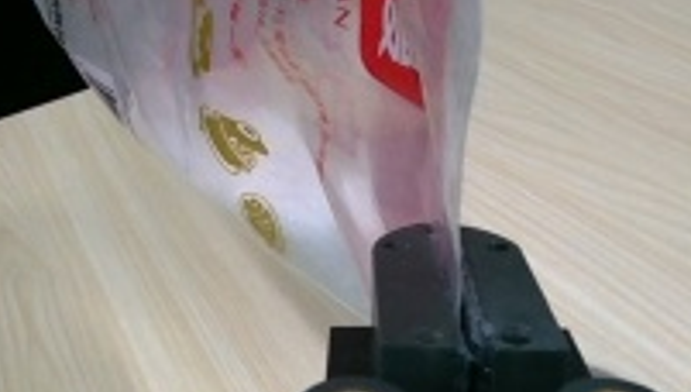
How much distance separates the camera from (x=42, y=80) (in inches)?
50.09

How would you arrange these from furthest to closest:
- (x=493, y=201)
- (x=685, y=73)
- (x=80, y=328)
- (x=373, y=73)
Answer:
1. (x=685, y=73)
2. (x=493, y=201)
3. (x=80, y=328)
4. (x=373, y=73)

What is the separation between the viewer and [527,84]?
0.485 metres

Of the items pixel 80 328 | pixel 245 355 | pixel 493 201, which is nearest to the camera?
pixel 245 355

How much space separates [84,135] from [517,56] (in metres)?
0.301

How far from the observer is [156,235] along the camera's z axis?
0.406 m

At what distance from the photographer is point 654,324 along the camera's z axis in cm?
30.0

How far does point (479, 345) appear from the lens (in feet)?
0.266

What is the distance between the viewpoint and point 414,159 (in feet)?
0.365

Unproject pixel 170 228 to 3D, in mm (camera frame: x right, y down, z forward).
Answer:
(-95, 18, 410)

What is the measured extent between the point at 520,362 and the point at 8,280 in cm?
37.3

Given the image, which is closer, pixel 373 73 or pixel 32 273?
pixel 373 73

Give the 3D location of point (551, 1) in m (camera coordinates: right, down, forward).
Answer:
(0.162, -0.152, 0.590)

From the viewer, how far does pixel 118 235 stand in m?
0.412

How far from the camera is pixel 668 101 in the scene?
444 mm

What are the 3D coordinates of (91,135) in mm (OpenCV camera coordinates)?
(-171, -40, 513)

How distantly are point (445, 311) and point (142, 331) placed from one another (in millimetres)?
284

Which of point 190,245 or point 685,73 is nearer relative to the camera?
point 190,245

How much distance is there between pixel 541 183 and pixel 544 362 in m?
0.328

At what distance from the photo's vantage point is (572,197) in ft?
1.246

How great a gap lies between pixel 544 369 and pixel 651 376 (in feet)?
0.754

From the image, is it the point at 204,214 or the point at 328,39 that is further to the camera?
the point at 204,214

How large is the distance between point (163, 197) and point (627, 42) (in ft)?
1.071
